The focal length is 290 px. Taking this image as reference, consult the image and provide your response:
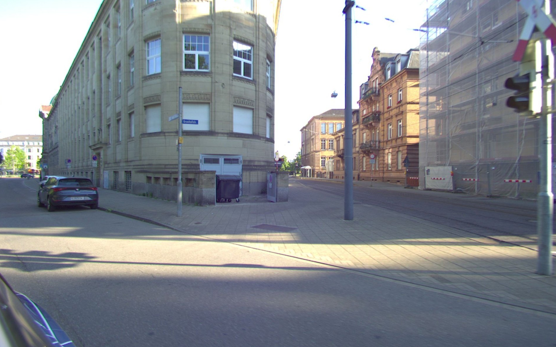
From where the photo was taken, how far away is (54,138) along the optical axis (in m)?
64.2

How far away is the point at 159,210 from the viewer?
1205 cm

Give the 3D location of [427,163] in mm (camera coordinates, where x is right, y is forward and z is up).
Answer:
(12711, 25058, 815)

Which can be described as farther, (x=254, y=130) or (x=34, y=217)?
(x=254, y=130)

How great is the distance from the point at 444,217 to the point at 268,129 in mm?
15077

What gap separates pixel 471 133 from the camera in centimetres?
2059

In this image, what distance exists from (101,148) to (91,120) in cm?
743

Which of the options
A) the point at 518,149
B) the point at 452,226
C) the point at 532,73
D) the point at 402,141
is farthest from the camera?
the point at 402,141

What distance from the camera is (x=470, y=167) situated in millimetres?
20105

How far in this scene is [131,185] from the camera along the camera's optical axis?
1992cm

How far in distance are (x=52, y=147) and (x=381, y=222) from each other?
83.3 m

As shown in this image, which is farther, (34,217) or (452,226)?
(34,217)

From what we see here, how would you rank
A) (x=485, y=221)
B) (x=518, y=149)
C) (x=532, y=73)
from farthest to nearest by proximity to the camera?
(x=518, y=149)
(x=485, y=221)
(x=532, y=73)

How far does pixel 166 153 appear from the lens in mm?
17938

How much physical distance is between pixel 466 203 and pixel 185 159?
15297 millimetres

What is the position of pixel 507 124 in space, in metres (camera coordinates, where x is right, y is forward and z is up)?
(13.47, 17.36, 2.81)

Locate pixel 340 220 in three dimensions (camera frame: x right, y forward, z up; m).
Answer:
(1.98, 9.28, -1.46)

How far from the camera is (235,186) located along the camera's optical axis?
15.3 metres

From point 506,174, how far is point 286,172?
1527 centimetres

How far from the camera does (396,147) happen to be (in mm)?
33781

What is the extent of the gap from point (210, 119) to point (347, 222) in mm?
12104

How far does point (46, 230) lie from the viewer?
824 centimetres

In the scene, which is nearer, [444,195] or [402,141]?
[444,195]
